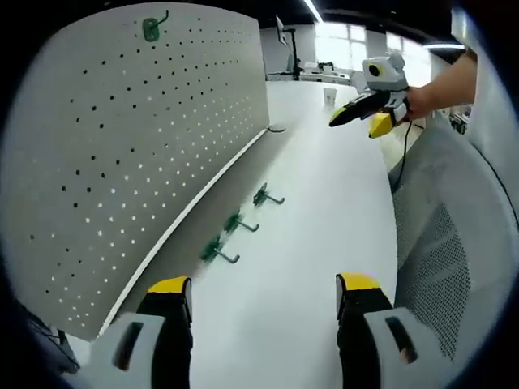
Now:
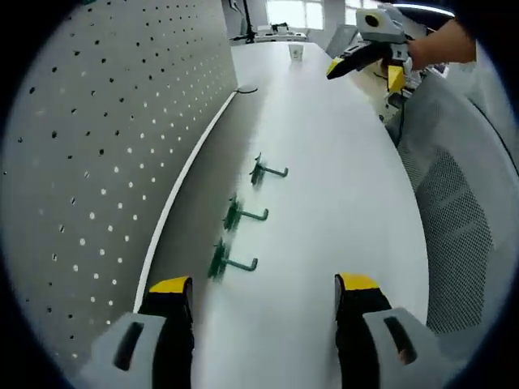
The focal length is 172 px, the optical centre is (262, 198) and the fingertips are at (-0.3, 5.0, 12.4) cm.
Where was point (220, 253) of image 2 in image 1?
[215, 245]
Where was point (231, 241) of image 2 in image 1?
[226, 240]
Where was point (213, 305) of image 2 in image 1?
[199, 280]
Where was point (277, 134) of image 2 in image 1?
[287, 171]
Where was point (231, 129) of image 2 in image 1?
[251, 163]
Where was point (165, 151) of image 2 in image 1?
[187, 175]
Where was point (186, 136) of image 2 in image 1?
[209, 166]
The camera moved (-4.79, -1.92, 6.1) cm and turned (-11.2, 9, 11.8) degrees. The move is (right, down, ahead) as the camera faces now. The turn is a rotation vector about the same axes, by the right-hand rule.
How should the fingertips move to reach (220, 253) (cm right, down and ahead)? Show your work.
Match in image 1: (215, 245)
Lens distortion: small
Corrected for the turn = (215, 245) rotated by (11.2, -9, -11.8) degrees = (195, 223)
Parallax in y = 223 - 253 = -30 px
Pixels from centre = 223 - 198 = 25 px
Depth = (focal length · move down - pixels from centre · move ahead) / parallax = (172 · (-1.92) - 25 · 6.1) / (-30) = (-330.24 - 152.5) / (-30) = -482.74 / (-30) = 16.1 cm
Right of the camera ≈ -4.1 cm
Down from the camera ≈ 5.5 cm
From the fingertips = (right, down, depth) - fingertips = (-4.1, 5.5, 16.1) - (-0.3, 5.0, 12.4) = (-3.8, 0.5, 3.7) cm
Would closing now pinch that exact spot? no
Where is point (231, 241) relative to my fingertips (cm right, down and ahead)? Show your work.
Match in image 1: (226, 240)
Lens distortion: small
Corrected for the turn = (226, 240) rotated by (11.2, -9, -11.8) degrees = (205, 216)
Parallax in x = 205 - 231 = -26 px
Pixels from centre = 205 - 262 = -57 px
Depth = (focal length · move right - pixels from centre · move ahead) / parallax = (172 · (-4.79) - (-57) · 6.1) / (-26) = (-823.88 - (-347.7)) / (-26) = -476.18 / (-26) = 18.3 cm
Right of the camera ≈ -3.4 cm
Down from the camera ≈ 4.8 cm
From the fingertips = (right, down, depth) - fingertips = (-3.4, 4.8, 18.3) - (-0.3, 5.0, 12.4) = (-3.1, -0.2, 5.9) cm
Would closing now pinch that exact spot? no
